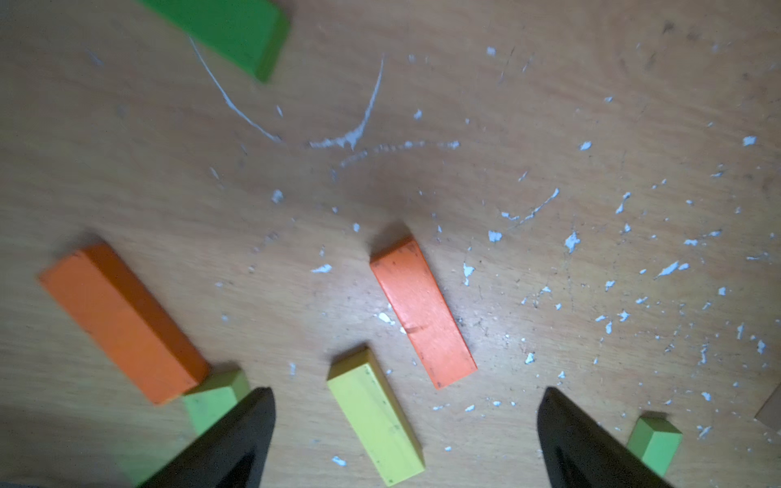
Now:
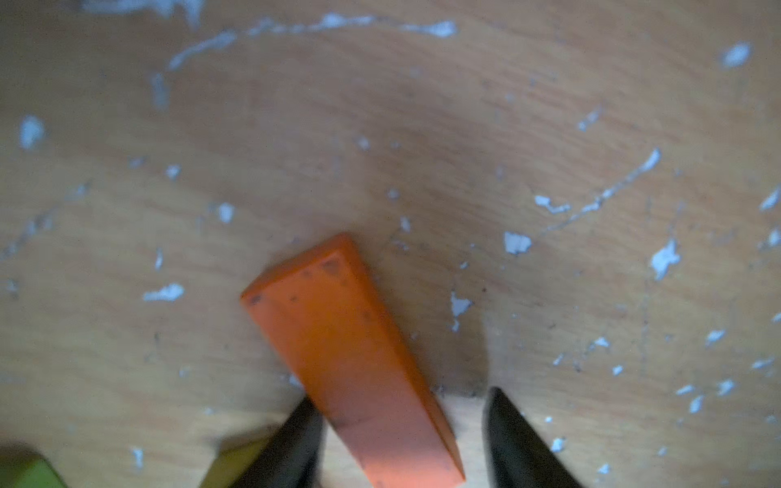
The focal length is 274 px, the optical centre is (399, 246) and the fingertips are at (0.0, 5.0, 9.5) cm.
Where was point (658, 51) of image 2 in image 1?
[549, 147]
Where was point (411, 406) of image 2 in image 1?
[447, 321]
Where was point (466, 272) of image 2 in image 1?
[470, 252]
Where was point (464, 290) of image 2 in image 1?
[470, 262]
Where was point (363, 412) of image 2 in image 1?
[423, 323]
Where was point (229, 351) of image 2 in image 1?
[349, 300]
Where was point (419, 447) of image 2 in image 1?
[452, 346]
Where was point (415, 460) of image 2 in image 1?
[450, 354]
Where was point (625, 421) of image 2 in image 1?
[569, 340]
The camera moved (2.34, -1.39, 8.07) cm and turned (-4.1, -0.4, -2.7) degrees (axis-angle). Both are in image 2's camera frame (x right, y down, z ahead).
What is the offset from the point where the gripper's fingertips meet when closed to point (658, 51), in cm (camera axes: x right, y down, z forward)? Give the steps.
Match in image 1: (549, 147)
Lens distortion: small
With the camera's turn undone = (549, 147) rotated by (4.1, 0.4, 2.7) degrees = (561, 131)
Parallax in x = 561 − 658 = -97 px
Pixels from centre = 561 − 399 = 162 px
Depth = (focal length × move right − pixels from centre × move ahead) ÷ parallax = (274 × 2.34 − 162 × 8.07) ÷ (-97) = (641.16 − 1307.34) ÷ (-97) = -666.18 ÷ (-97) = 6.9 cm
Right of the camera ≈ 6.5 cm
Down from the camera ≈ -4.6 cm
From the fingertips = (right, down, depth) − fingertips = (6.5, -4.6, 6.9) − (0.0, 5.0, 9.5) = (6.5, -9.6, -2.6) cm
Between the fingers? no
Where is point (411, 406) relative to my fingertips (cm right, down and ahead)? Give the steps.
Match in image 1: (447, 321)
Lens distortion: small
With the camera's turn undone = (447, 321) rotated by (4.1, 0.4, 2.7) degrees = (445, 303)
Parallax in y = 303 − 406 = -103 px
Pixels from centre = 303 − 246 = 57 px
Depth = (focal length × move down − pixels from centre × move ahead) ÷ parallax = (274 × (-1.39) − 57 × 8.07) ÷ (-103) = (-380.86 − 459.99) ÷ (-103) = -840.85 ÷ (-103) = 8.2 cm
Right of the camera ≈ 0.3 cm
Down from the camera ≈ 4.5 cm
From the fingertips = (right, down, depth) − fingertips = (0.3, 4.5, 8.2) − (0.0, 5.0, 9.5) = (0.3, -0.5, -1.3) cm
Between the fingers? maybe
